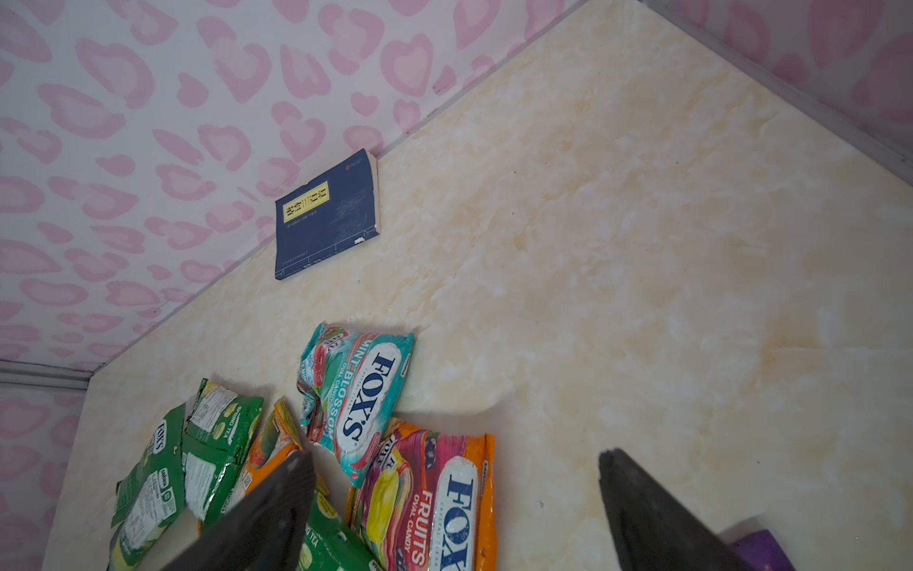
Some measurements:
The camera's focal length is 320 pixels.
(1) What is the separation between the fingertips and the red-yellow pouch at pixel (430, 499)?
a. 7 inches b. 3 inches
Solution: a.
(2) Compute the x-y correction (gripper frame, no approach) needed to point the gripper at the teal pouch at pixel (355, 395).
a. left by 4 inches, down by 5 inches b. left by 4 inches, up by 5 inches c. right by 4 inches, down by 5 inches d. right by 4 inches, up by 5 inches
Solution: a.
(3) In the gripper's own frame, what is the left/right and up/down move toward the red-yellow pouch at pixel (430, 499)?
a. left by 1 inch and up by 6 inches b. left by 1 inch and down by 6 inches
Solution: b.
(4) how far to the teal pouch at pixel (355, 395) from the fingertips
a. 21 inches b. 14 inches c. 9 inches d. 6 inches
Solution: c.
